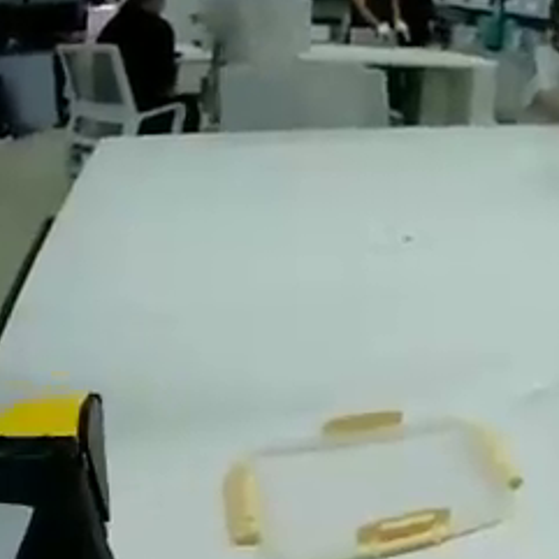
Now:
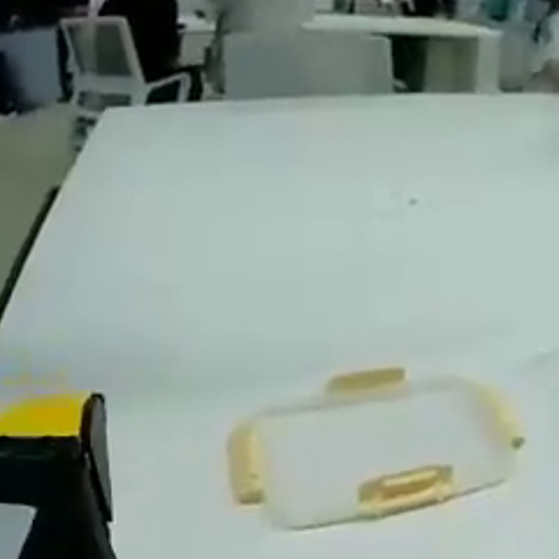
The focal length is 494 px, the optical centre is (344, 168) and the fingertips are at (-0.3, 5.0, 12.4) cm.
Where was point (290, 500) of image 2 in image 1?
[287, 542]
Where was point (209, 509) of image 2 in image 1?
[205, 547]
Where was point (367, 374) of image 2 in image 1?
[363, 417]
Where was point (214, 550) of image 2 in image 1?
out of view
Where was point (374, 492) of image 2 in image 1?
[372, 535]
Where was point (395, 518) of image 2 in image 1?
out of view
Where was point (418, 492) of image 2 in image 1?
[416, 535]
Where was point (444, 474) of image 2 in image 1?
[441, 516]
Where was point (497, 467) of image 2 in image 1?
[494, 508]
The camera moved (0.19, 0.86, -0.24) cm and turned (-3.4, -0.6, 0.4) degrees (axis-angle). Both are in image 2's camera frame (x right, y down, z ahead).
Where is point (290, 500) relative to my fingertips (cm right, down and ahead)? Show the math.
Match in image 1: (287, 542)
Lens distortion: too large to triangulate
Estimated depth: about 26.1 cm
Right of the camera: about -3.4 cm
Down from the camera: about 21.1 cm
From the fingertips = (right, down, depth) - fingertips = (-3.4, 21.1, 26.1) - (-0.3, 5.0, 12.4) = (-3.1, 16.1, 13.7) cm
Between the fingers? no
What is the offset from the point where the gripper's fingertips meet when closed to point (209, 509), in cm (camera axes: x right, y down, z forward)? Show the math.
Match in image 1: (205, 547)
Lens distortion: too large to triangulate
Estimated depth: about 24.7 cm
Right of the camera: about -8.4 cm
Down from the camera: about 21.4 cm
From the fingertips = (right, down, depth) - fingertips = (-8.4, 21.4, 24.7) - (-0.3, 5.0, 12.4) = (-8.1, 16.4, 12.3) cm
Between the fingers? no
